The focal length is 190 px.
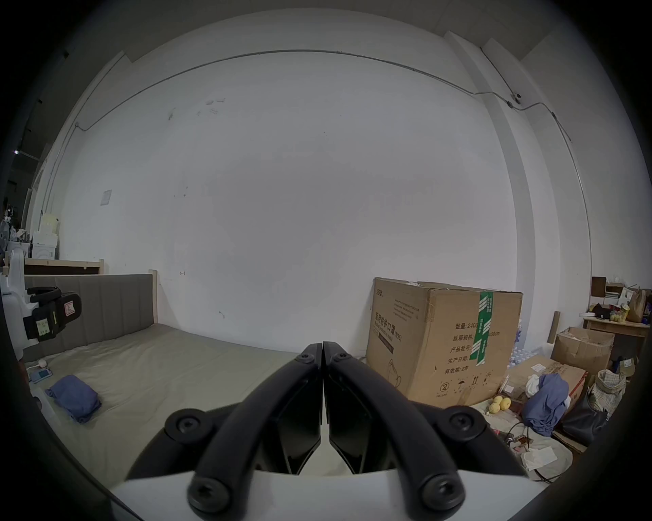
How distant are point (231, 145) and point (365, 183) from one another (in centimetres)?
99.0

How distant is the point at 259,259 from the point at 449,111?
2.064m

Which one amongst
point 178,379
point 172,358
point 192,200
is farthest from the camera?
point 192,200

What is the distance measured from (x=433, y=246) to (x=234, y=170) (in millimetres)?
1424

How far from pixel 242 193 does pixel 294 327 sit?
0.902 metres

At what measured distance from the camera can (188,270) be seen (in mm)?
1082

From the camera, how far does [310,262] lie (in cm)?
111.9

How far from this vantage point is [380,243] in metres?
1.137

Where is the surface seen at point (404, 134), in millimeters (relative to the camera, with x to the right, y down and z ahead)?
(583, -941, 1159)

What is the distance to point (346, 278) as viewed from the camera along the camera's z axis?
1.124 meters

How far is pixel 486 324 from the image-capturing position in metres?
0.519

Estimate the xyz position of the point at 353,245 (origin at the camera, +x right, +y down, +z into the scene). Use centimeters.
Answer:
(16.3, -9.1, 113.1)

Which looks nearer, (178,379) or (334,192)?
(178,379)

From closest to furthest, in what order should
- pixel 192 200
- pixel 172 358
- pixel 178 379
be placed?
1. pixel 178 379
2. pixel 172 358
3. pixel 192 200

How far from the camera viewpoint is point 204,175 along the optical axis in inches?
43.43

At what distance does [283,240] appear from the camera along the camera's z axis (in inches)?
43.93

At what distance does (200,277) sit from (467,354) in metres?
1.454

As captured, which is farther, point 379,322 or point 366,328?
point 366,328

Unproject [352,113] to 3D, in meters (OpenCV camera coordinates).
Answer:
(0.197, -1.101, 1.154)

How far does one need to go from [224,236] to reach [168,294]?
62.4 centimetres

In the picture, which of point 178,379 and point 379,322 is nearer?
point 178,379

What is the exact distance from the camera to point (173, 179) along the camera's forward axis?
108.6 centimetres

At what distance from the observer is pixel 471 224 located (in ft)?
3.804
